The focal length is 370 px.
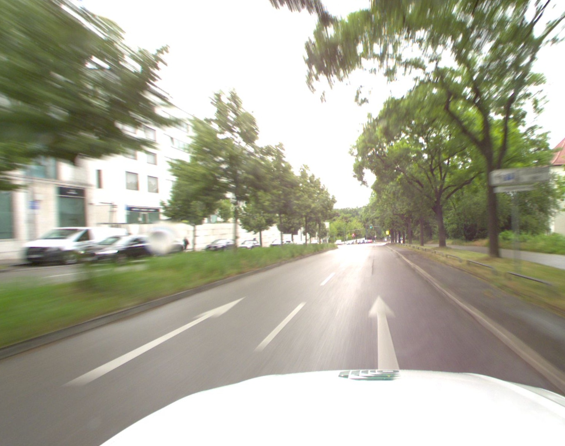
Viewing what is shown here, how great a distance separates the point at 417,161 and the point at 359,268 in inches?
565

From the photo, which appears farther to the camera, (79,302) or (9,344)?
(79,302)

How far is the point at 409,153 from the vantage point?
91.9 feet

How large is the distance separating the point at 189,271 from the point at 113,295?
2.92 meters

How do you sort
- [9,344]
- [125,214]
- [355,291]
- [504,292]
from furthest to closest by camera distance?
[125,214]
[355,291]
[504,292]
[9,344]

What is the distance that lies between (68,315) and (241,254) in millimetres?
9556

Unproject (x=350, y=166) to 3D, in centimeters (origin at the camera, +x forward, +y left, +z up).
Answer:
(2302, -443, 354)

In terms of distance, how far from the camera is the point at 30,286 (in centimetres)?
827

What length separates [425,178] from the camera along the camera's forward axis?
85.5ft

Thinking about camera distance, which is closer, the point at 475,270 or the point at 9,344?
the point at 9,344

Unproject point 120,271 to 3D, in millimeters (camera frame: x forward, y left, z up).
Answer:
(9481, 3522, -1118)

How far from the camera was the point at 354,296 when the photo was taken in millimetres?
8471

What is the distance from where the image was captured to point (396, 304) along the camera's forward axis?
732cm

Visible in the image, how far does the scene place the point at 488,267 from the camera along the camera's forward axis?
1083 centimetres

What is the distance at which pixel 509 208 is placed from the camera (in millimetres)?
27468

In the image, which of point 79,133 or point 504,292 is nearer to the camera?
point 504,292

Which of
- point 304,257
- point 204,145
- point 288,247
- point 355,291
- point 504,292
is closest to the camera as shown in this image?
point 504,292

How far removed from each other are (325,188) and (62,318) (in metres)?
36.1

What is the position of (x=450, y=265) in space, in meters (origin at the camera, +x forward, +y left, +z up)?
(14.18, -6.95, -1.73)

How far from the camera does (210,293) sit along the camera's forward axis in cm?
1035

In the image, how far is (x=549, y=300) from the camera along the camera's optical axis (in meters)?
5.83

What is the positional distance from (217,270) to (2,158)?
10075 millimetres

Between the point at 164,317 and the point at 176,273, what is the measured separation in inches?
186
